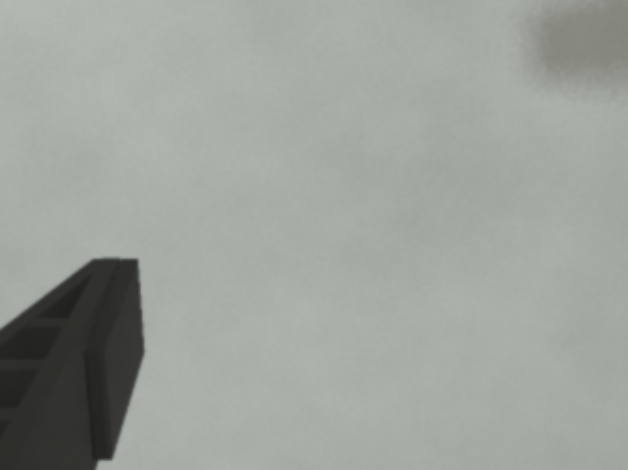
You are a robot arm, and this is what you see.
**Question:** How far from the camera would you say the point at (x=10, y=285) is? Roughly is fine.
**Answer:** Somewhere near 31 cm.

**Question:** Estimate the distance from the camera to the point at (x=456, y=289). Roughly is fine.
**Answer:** Looks like 30 cm.

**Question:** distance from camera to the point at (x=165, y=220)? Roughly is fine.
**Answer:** Close to 30 cm.

